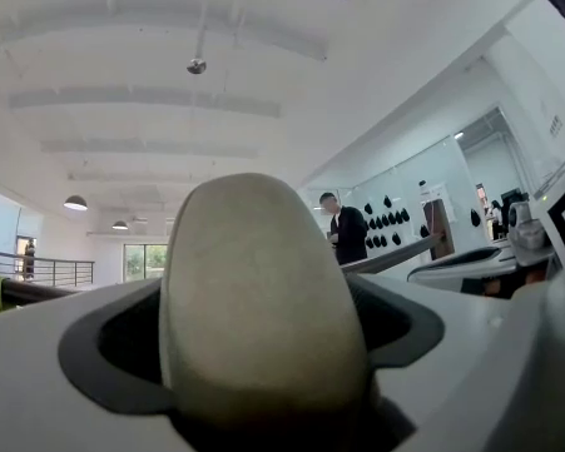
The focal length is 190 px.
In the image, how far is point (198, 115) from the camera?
9.656ft

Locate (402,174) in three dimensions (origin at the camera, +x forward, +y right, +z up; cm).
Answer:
(339.5, 242.9, 93.4)

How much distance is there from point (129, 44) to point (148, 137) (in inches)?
84.75

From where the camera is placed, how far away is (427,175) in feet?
9.63

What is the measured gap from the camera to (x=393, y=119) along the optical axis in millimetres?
1670

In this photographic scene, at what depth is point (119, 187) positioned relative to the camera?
14.205 feet

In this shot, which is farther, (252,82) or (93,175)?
(93,175)

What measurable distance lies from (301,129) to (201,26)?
2163 mm

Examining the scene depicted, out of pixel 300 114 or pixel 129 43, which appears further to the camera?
pixel 300 114

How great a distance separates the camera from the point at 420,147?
2905mm

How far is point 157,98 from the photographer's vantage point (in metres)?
2.29

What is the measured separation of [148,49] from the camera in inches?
56.79

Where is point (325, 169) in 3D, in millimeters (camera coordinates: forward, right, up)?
(2803, 670, 853)

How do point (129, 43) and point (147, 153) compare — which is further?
point (147, 153)

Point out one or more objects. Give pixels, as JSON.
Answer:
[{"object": "case", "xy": [257, 296]}]

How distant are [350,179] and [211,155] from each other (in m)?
3.39

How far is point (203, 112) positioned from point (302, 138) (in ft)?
6.30

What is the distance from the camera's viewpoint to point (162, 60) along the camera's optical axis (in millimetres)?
1693
